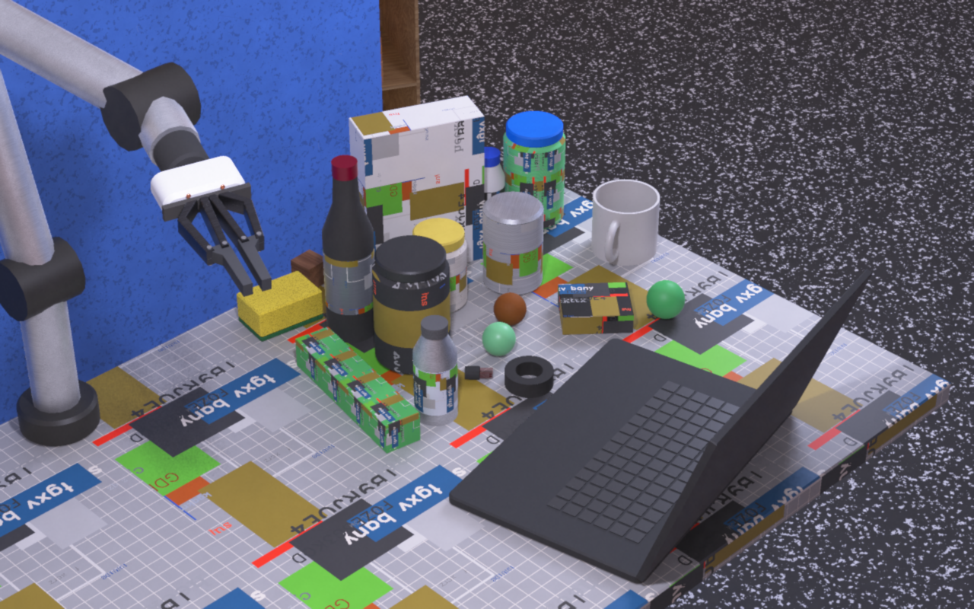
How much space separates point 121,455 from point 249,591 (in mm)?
272

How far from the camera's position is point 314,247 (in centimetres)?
290.6

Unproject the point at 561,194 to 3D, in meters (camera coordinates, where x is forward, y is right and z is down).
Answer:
(2.538, 0.095, -0.141)

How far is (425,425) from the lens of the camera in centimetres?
221.2

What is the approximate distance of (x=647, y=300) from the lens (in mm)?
2370

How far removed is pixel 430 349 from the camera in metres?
2.16

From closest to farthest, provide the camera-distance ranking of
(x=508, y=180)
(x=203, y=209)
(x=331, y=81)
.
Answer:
(x=203, y=209), (x=508, y=180), (x=331, y=81)

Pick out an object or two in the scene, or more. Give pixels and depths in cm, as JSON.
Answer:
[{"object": "ball", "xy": [498, 339], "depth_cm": 229.6}]

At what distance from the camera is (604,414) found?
2208 mm

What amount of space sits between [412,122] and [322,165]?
50.4 centimetres

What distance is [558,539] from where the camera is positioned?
2.03 m

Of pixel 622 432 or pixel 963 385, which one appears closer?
pixel 622 432

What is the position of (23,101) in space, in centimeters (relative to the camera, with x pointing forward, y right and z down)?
(242.0, -56.9, -24.9)

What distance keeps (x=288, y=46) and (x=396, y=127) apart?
1.337 ft

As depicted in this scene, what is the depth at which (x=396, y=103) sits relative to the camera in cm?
430.6

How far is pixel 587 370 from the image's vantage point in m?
2.28

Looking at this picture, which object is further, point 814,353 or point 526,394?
point 526,394

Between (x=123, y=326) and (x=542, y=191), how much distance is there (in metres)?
0.62
